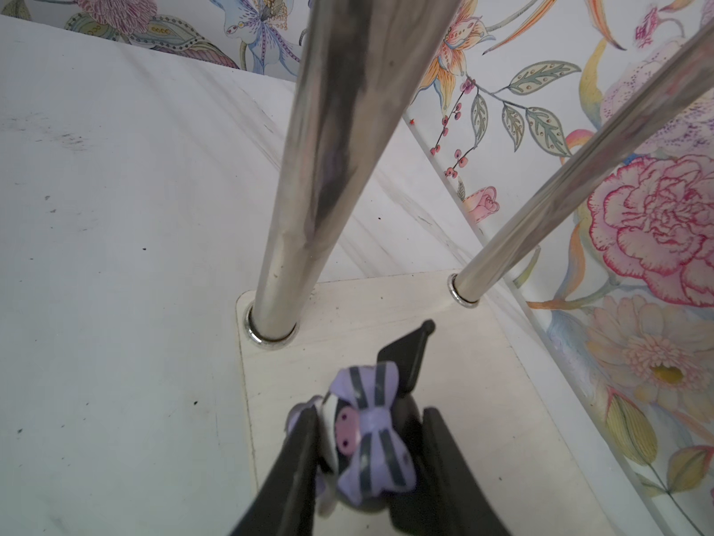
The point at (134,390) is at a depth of 191 mm.
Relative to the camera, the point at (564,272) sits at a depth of 376 mm.
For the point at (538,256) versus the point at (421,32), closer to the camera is the point at (421,32).
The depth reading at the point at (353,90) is 70 mm.
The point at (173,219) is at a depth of 260 mm.
